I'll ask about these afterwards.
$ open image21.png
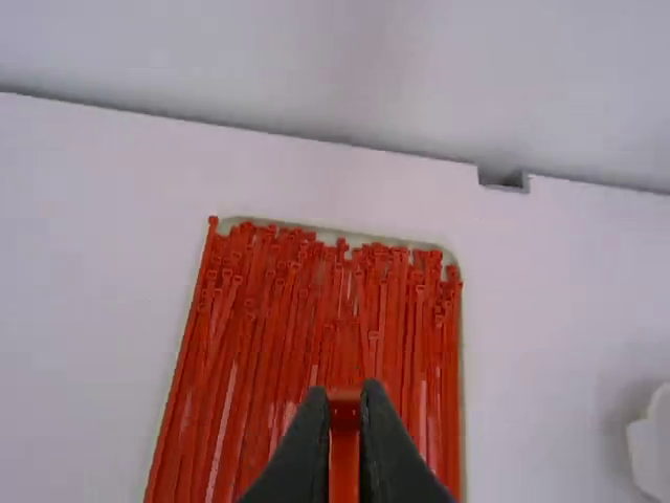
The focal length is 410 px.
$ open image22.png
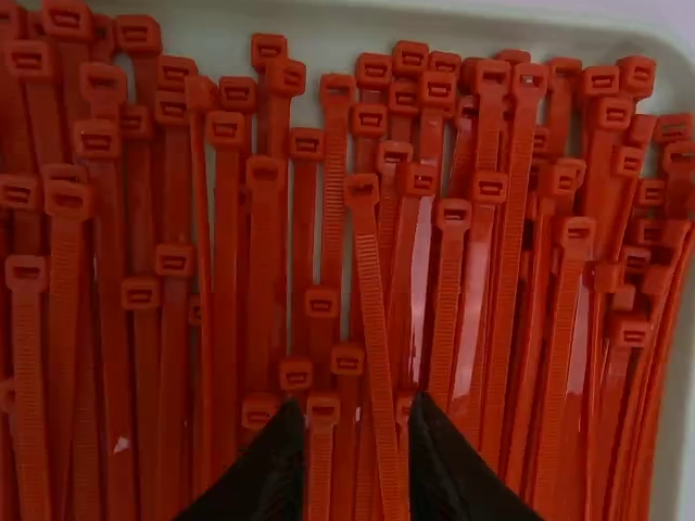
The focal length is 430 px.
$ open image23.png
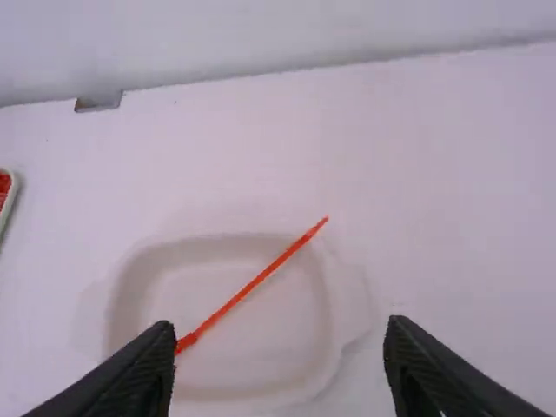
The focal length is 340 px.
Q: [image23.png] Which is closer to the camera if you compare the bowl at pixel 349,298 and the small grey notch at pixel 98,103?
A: the bowl
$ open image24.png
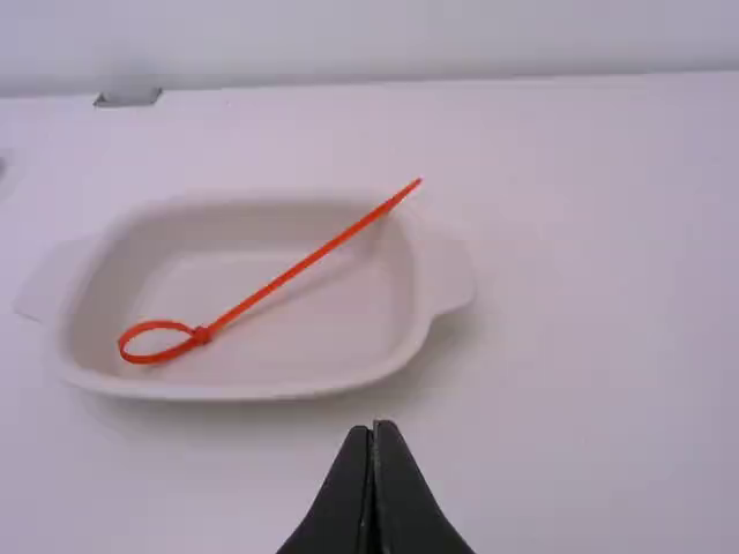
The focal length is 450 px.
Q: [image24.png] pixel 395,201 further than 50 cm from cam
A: no
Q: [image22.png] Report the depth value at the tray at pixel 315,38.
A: 11.1 cm
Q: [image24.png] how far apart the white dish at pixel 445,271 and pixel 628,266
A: 13.7 cm
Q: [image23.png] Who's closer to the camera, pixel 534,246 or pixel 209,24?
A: pixel 534,246
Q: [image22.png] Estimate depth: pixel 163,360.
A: 11.1 cm
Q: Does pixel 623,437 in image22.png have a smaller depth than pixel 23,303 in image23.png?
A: yes
